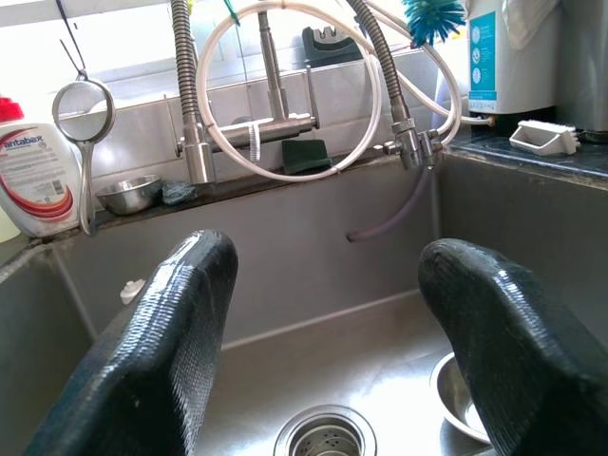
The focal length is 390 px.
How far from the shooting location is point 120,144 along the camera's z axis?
499 millimetres

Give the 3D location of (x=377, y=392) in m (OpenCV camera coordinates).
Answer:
(0.082, 0.198, 0.443)

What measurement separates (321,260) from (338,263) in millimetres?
27

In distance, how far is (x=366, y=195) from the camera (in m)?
0.534

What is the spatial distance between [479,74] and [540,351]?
53.0 cm

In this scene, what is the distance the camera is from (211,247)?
8.6cm

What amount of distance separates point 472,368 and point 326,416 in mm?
397

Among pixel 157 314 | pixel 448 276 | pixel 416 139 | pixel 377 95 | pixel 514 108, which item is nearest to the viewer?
pixel 157 314

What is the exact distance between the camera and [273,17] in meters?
0.467

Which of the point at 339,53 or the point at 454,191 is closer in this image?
the point at 454,191

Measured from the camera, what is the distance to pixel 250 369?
0.513m

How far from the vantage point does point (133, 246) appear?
48.4 cm

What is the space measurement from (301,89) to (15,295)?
40.1cm

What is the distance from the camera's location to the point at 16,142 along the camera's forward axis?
1.391ft

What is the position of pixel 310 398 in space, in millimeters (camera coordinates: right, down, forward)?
(3, 209, 454)

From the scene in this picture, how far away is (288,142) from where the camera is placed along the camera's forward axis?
1.784 ft

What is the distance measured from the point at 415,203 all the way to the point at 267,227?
0.713ft

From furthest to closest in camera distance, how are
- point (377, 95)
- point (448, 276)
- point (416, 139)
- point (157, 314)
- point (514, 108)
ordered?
point (377, 95) → point (514, 108) → point (416, 139) → point (448, 276) → point (157, 314)

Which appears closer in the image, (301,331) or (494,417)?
(494,417)

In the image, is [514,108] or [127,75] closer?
[514,108]

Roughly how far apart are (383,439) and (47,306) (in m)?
0.396

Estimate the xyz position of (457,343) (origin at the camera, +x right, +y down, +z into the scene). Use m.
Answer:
(0.033, 0.027, 0.084)

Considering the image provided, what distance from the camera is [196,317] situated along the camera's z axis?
2.64 inches
